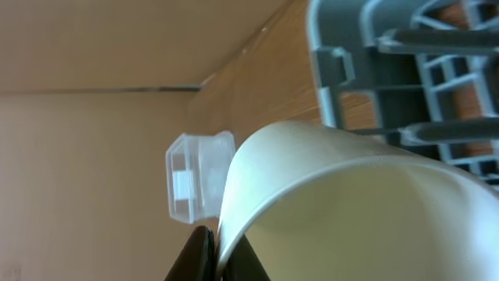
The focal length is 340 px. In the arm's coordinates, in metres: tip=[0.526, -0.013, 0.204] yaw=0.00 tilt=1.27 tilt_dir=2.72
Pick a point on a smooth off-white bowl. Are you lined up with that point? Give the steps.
Smooth off-white bowl: at (381, 231)
Going straight down, the gripper lands at: (418, 219)
Error right in the image ≈ -0.014 m
Error up in the image ≈ -0.009 m
Image right, in the arm's axes = (cos(yaw), sin(yaw)) = (cos(0.00), sin(0.00)) = (1.000, 0.000)
Image up, in the arm's axes = (-sin(yaw), cos(yaw)) = (0.000, 1.000)
Move = error right × image right + error up × image up = -0.014 × (1.000, 0.000) + (-0.009) × (0.000, 1.000) = (-0.014, -0.009) m
Goal = tip + move = (0.526, -0.013) + (-0.014, -0.009) = (0.512, -0.022) m
Distance to move = √((-0.014)² + (-0.009)²) = 0.017 m
Lined up (within 0.02 m)? 0.017 < 0.02, so yes
